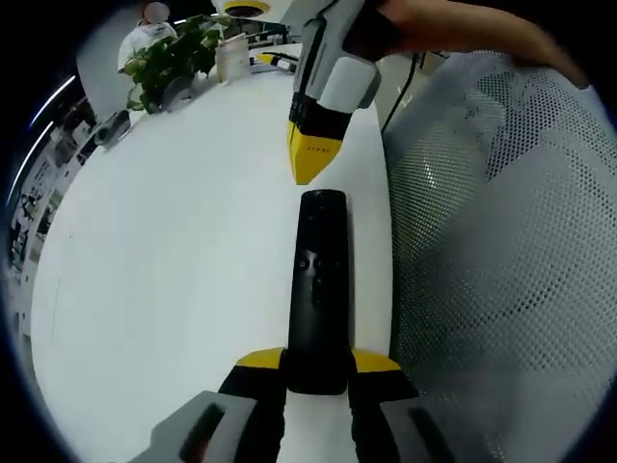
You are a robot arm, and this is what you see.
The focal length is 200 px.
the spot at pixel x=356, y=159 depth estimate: 8.0 inches
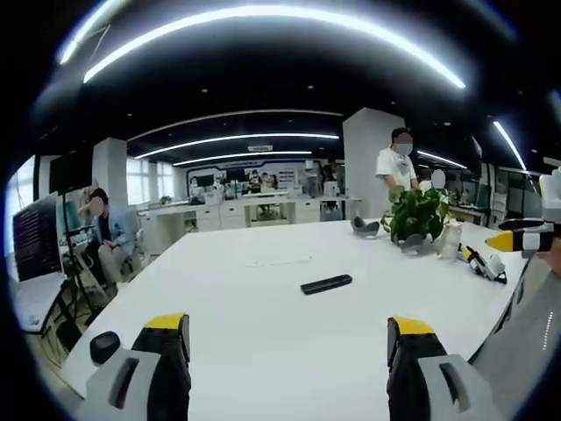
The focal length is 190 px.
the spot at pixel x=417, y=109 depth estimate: 79.8 inches
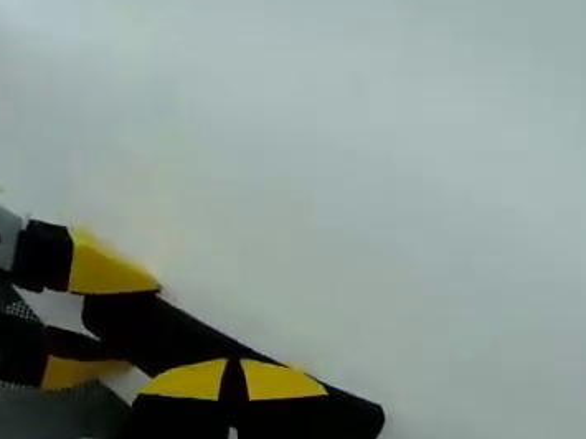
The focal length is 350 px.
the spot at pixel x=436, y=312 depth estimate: 5.0 inches
